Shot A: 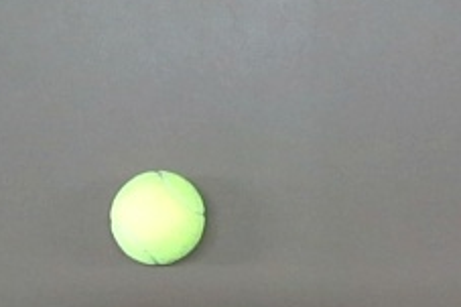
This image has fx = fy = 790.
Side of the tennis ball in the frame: left.
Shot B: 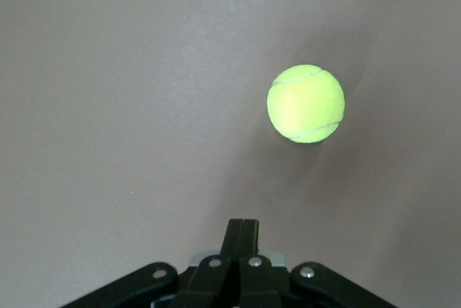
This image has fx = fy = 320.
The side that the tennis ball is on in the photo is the right.
